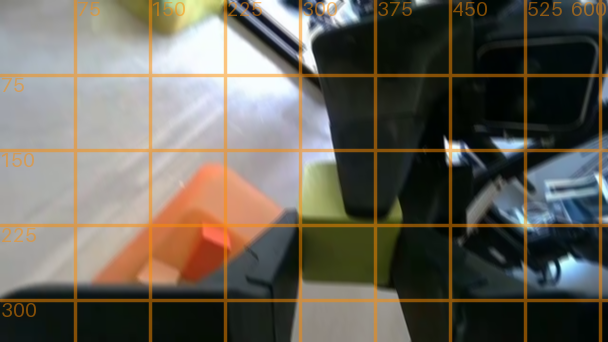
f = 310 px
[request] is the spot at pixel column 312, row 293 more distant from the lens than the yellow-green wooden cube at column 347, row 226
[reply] yep
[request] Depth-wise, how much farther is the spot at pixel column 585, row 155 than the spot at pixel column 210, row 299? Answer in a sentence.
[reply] The distance from the camera to the spot at pixel column 585, row 155 exceeds that to the spot at pixel column 210, row 299 by 2481 mm.
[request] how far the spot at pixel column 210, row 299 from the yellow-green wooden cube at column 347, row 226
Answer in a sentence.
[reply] The distance of the spot at pixel column 210, row 299 from the yellow-green wooden cube at column 347, row 226 is about 58 mm.
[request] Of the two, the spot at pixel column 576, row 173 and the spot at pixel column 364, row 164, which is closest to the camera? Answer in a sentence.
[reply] Looking at the spot at pixel column 576, row 173 and the spot at pixel column 364, row 164, what sits nearer the lens is the spot at pixel column 364, row 164.
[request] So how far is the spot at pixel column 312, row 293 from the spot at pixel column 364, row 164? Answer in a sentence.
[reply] Taking depth into account, the spot at pixel column 312, row 293 and the spot at pixel column 364, row 164 are 295 mm apart.
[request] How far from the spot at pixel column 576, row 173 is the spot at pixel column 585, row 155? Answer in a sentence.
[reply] The spot at pixel column 585, row 155 and the spot at pixel column 576, row 173 are 210 mm apart.
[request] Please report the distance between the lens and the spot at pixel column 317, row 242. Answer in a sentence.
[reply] The camera's distance to the spot at pixel column 317, row 242 comes out to 93 mm.
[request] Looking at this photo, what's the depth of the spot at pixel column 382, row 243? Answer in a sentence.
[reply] The range from the camera to the spot at pixel column 382, row 243 is 92 mm.
